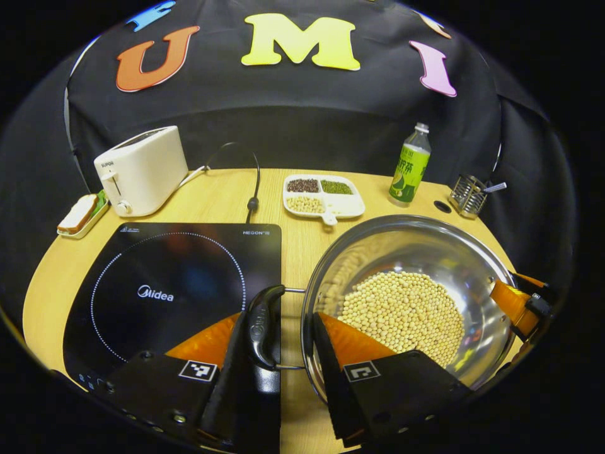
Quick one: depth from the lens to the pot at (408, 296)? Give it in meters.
about 0.227 meters

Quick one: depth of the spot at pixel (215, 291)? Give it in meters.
about 0.172 meters

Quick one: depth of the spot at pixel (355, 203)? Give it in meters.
about 0.351 meters

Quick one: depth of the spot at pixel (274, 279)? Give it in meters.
about 0.191 meters

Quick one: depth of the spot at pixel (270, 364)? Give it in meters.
about 0.101 meters

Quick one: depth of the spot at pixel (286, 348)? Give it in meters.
about 0.160 meters

